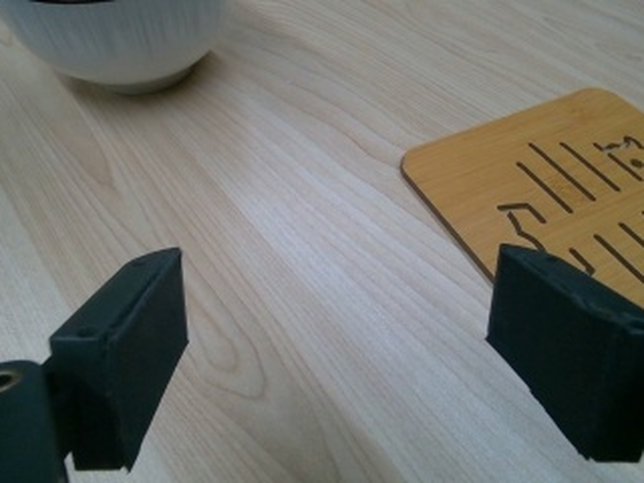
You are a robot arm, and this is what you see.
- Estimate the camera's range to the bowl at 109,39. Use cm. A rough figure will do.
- 18 centimetres
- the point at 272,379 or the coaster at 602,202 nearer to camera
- the point at 272,379
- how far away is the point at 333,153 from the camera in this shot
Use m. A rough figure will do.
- 0.21 metres
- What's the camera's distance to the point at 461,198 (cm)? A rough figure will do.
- 20 centimetres
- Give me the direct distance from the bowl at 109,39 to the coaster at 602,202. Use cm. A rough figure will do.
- 22 centimetres
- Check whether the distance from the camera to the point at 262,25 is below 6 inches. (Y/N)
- N
